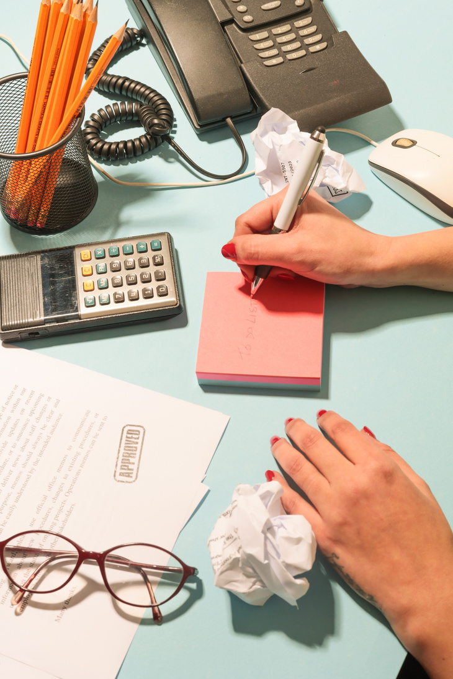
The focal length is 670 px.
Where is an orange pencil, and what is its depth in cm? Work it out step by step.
Location: (76, 113)
Edge pixels: (36, 222), (126, 23)
Span in the image = sqrt((126 - 36)**2 + (222 - 23)**2) = 218 px
Real span ~ 14.1 cm
Distance from the camera = focal length * real span / span in the image = 670 * 14.1 / 218 = 43.3 cm
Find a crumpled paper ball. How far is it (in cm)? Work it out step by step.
Location: (260, 545)
Edge pixels: (247, 485), (272, 594)
Span in the image = sqrt((272 - 247)**2 + (594 - 485)**2) = 112 px
Real span ~ 6.6 cm
Distance from the camera = focal length * real span / span in the image = 670 * 6.6 / 112 = 39.5 cm
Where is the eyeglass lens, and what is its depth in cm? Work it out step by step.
Location: (143, 574)
Edge pixels: (105, 567), (180, 581)
Span in the image = sqrt((180 - 105)**2 + (581 - 567)**2) = 76 px
Real span ~ 4.7 cm
Distance from the camera = focal length * real span / span in the image = 670 * 4.7 / 76 = 41.4 cm
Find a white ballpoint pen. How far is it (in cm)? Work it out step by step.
Location: (295, 193)
Edge pixels: (251, 295), (323, 128)
Span in the image = sqrt((323 - 251)**2 + (295 - 128)**2) = 182 px
Real span ~ 11.8 cm
Distance from the camera = focal length * real span / span in the image = 670 * 11.8 / 182 = 43.4 cm
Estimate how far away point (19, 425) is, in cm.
45.7
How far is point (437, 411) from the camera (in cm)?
45.3
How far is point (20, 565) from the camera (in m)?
0.421
